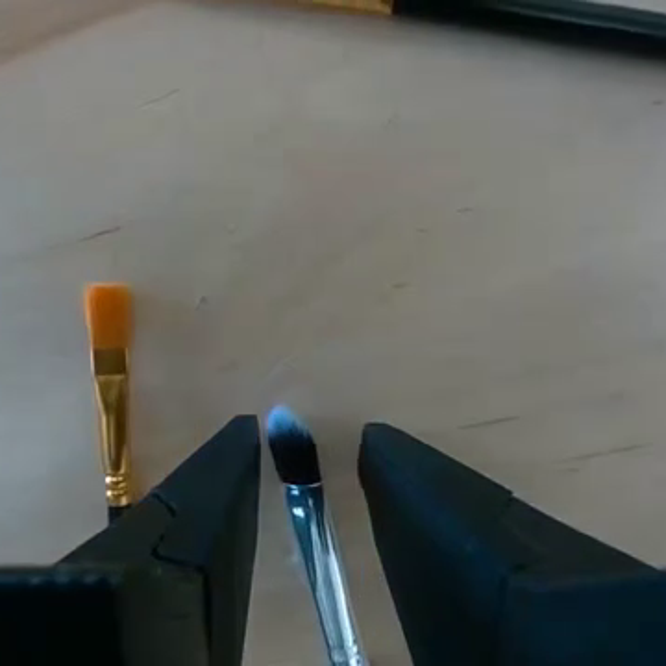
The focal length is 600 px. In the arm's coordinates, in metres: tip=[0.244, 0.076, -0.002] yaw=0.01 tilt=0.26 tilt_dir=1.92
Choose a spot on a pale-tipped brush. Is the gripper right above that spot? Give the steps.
Pale-tipped brush: pixel (298, 491)
Spot straight below the gripper: (314, 442)
Offset right in the picture ~ -0.002 m
Offset up in the picture ~ -0.009 m
Picture right, in the arm's axes = (cos(yaw), sin(yaw)) = (cos(0.01), sin(0.01)) = (1.000, 0.010)
Picture up, in the arm's axes = (-sin(yaw), cos(yaw)) = (-0.010, 1.000)
Move = offset right * picture right + offset up * picture up = -0.002 * (1.000, 0.010) + (-0.009) * (-0.010, 1.000) = (-0.002, -0.009) m
New position = tip + move = (0.244, 0.076) + (-0.002, -0.009) = (0.242, 0.067) m
Length of the move = sqrt((-0.002)**2 + (-0.009)**2) = 0.009 m
Lined up (within 0.02 m)? 0.009 < 0.02, so yes
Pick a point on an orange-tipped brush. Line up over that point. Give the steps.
Orange-tipped brush: pixel (108, 378)
Spot straight below the gripper: (314, 442)
Offset right in the picture ~ -0.038 m
Offset up in the picture ~ 0.011 m
Picture right, in the arm's axes = (cos(yaw), sin(yaw)) = (cos(0.01), sin(0.01)) = (1.000, 0.010)
Picture up, in the arm's axes = (-sin(yaw), cos(yaw)) = (-0.010, 1.000)
Move = offset right * picture right + offset up * picture up = -0.038 * (1.000, 0.010) + 0.011 * (-0.010, 1.000) = (-0.038, 0.011) m
New position = tip + move = (0.244, 0.076) + (-0.038, 0.011) = (0.206, 0.087) m
Length of the move = sqrt((-0.038)**2 + 0.011**2) = 0.040 m
Lined up to begin with (within 0.02 m)? 0.040 >= 0.02, so no
